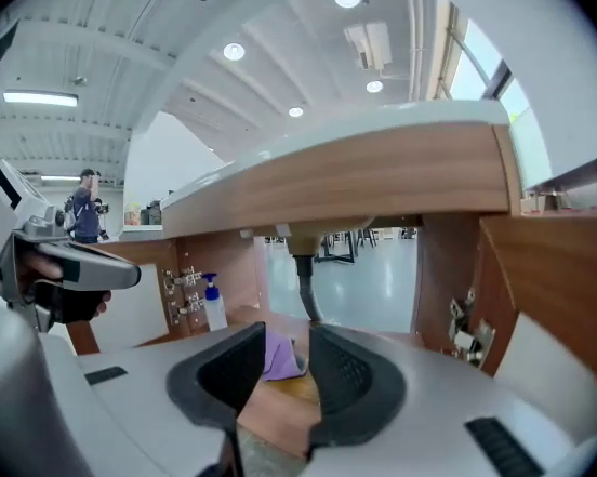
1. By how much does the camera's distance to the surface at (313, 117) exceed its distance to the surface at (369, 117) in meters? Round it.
6.4 metres
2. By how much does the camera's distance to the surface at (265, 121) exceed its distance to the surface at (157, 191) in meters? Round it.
4.4 metres
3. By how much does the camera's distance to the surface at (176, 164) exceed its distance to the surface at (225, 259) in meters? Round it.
2.5 metres
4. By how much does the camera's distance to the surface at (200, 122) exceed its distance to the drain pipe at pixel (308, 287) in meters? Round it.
5.7 metres
